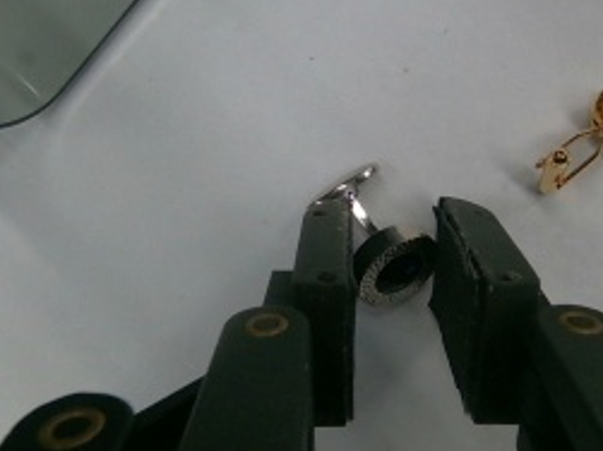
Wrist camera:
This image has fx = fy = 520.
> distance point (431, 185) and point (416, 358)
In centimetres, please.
Roughly 3.7 centimetres.
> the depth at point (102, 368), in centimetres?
Close to 12.3 centimetres.
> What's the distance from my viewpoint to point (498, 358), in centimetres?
Roughly 6.9 centimetres.
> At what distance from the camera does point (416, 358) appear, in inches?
The depth is 4.3 inches.
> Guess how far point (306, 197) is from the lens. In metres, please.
It's roughly 0.115 metres from the lens.
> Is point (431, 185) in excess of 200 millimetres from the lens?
No
